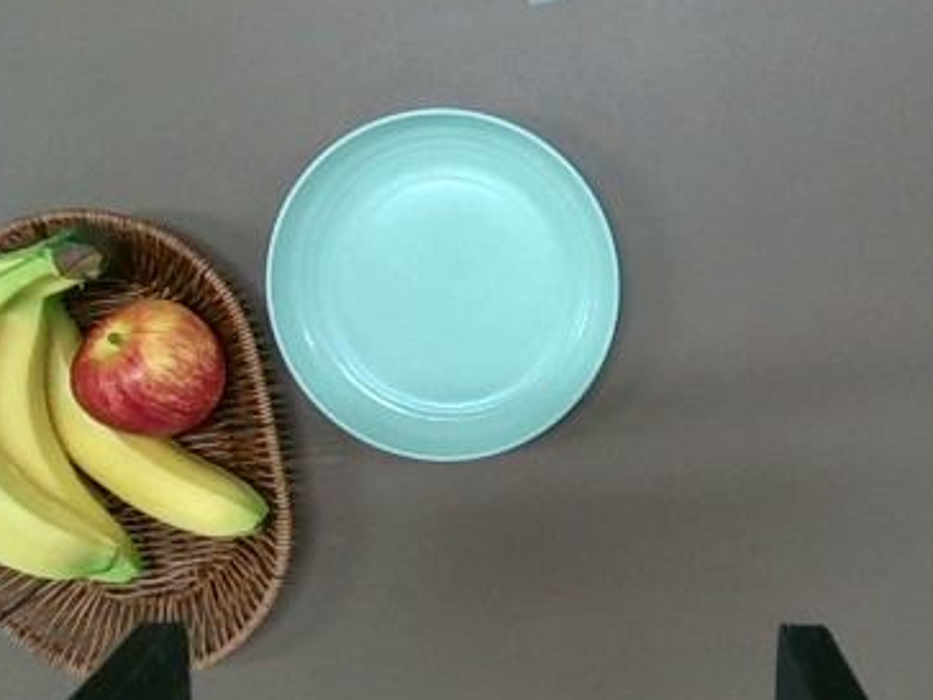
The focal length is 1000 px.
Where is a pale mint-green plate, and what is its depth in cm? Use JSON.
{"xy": [442, 252], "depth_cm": 56.8}
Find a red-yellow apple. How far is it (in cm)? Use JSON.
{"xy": [149, 367], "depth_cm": 51.8}
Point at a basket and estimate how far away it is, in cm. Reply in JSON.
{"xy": [214, 585], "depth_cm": 59.1}
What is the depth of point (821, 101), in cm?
55.2
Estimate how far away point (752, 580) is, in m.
0.584
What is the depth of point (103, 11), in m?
0.571
